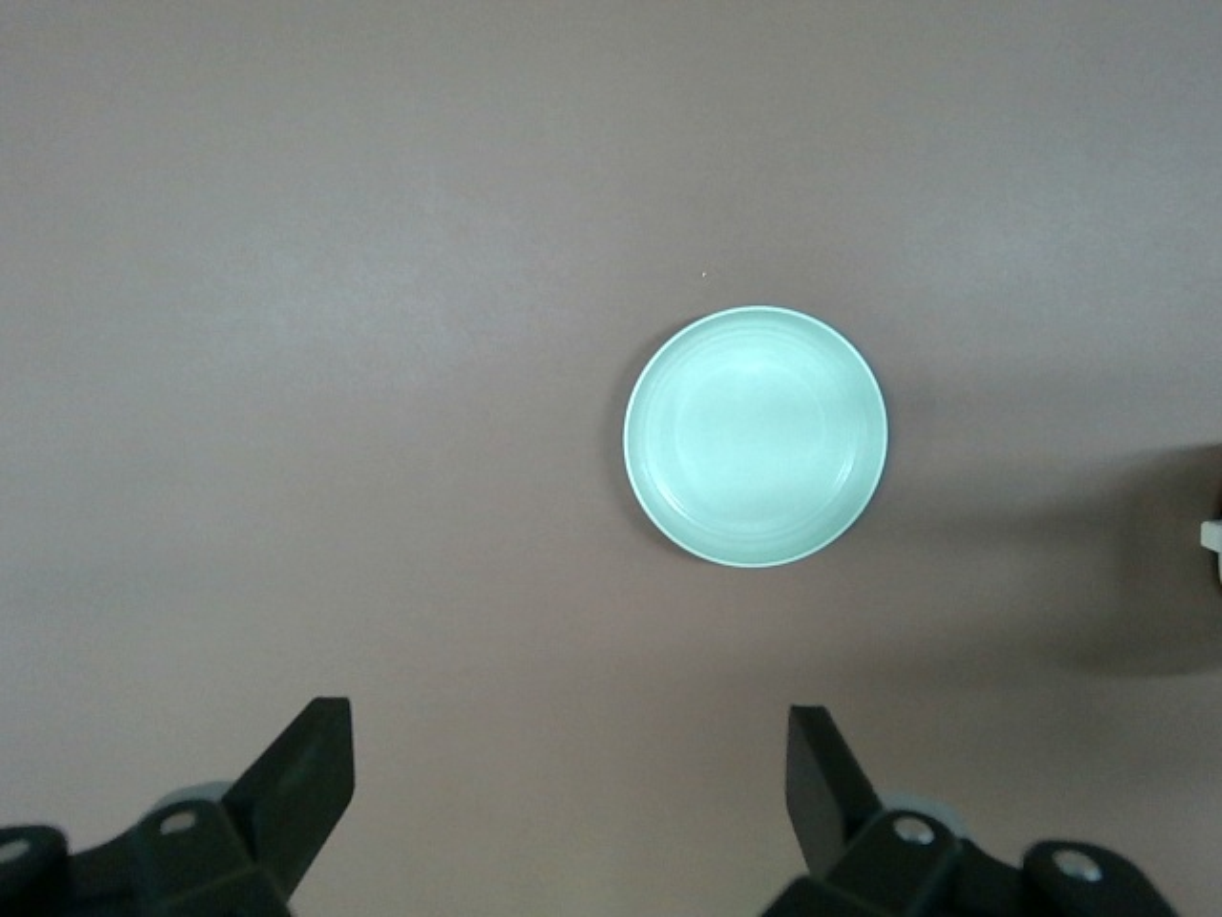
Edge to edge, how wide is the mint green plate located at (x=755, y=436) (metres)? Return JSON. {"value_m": 0.184}
